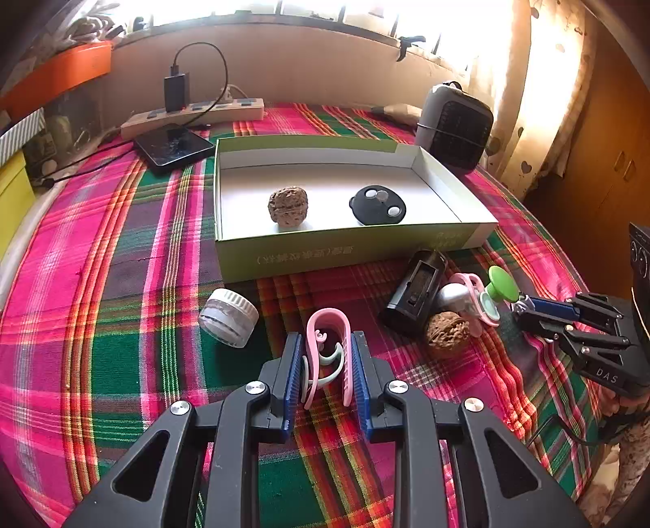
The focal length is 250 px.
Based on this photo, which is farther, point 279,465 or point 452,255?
point 452,255

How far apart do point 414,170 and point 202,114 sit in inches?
12.99

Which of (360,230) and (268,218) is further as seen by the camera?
(268,218)

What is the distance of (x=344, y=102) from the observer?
0.50 meters

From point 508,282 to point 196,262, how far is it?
0.723 ft

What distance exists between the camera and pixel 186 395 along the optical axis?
100mm

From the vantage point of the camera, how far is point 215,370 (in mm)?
112

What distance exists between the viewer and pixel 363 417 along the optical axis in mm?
73

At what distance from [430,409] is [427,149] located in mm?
344

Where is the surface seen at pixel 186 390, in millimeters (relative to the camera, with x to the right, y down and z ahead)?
(-69, 57, 101)

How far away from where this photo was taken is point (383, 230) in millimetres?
150

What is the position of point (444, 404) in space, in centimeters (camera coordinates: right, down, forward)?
(4.2, 4.5, 7.2)

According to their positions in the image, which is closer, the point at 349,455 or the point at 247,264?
the point at 349,455

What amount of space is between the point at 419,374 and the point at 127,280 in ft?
0.64

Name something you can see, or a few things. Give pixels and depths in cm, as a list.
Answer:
- box [345,248]: 15.3 cm
- pink clip [328,349]: 12.5 cm

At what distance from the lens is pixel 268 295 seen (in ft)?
0.47

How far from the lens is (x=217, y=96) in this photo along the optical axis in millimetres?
402

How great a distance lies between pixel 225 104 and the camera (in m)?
0.32
